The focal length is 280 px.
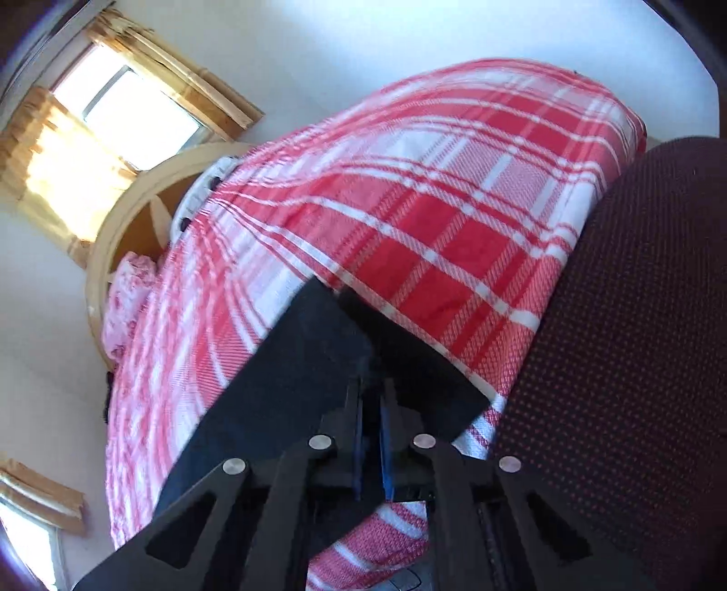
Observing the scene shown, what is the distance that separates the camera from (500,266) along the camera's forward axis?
5.70 inches

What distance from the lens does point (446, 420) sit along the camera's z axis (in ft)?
0.404

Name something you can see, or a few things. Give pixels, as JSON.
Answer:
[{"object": "black pants", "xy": [291, 377]}]

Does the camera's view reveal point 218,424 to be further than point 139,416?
No

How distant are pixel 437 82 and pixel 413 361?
0.360m

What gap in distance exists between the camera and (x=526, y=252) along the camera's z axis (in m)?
0.142

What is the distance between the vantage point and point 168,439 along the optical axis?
0.769ft

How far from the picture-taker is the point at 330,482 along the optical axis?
0.062 metres

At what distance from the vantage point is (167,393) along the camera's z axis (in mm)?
308

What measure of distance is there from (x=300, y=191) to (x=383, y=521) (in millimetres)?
347

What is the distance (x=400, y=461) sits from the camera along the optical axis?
0.069m

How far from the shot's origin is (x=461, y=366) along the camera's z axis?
13.7cm

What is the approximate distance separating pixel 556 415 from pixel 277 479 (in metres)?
0.109

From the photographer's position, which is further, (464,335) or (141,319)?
(141,319)

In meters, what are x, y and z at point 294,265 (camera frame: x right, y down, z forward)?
(-0.057, -0.037, 0.212)

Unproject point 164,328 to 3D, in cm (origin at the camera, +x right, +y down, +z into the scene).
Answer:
(-50.4, 3.9, 56.2)

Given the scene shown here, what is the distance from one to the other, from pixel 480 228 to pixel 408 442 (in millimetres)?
133

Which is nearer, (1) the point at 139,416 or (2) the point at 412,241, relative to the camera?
(2) the point at 412,241
